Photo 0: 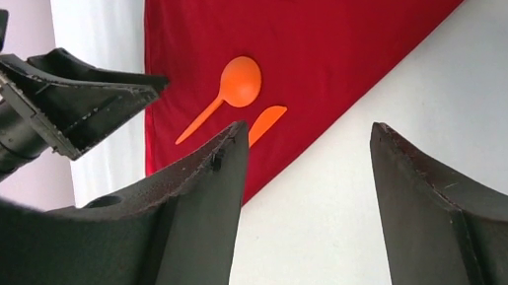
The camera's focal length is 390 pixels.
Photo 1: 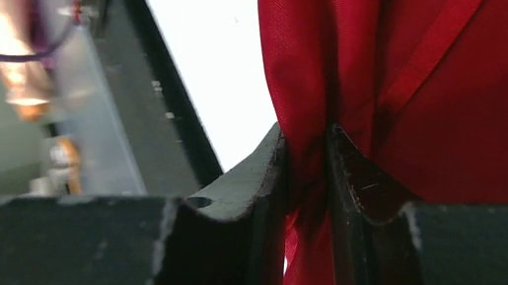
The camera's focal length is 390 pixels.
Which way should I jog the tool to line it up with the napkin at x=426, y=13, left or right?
right

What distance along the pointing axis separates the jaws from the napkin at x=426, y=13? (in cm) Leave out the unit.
1.0

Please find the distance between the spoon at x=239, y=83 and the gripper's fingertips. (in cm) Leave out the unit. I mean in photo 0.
17.9

